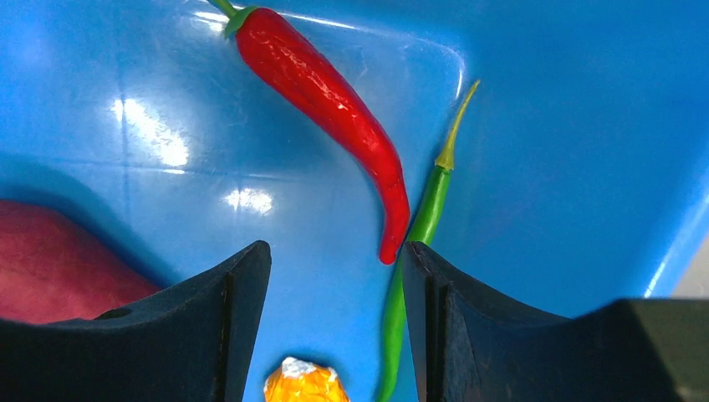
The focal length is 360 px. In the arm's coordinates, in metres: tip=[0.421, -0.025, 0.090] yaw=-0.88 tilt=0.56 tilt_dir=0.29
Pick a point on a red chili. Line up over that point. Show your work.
Red chili: pixel (287, 62)
Where the gripper would land: (309, 192)
Gap right in the image ≈ -0.012 m
Gap up in the image ≈ 0.071 m
Image right, in the arm's axes = (cos(yaw), sin(yaw)) = (cos(-0.88), sin(-0.88)) = (0.637, -0.771)
Image up, in the arm's axes = (-sin(yaw), cos(yaw)) = (0.771, 0.637)
Move = gap right × image right + gap up × image up = -0.012 × (0.637, -0.771) + 0.071 × (0.771, 0.637) = (0.047, 0.054) m
New position = tip + move = (0.421, -0.025) + (0.047, 0.054) = (0.468, 0.029) m
Length of the move = √(0.047² + 0.054²) = 0.072 m
Lined up to begin with (within 0.02 m)? 0.072 ≥ 0.02, so no
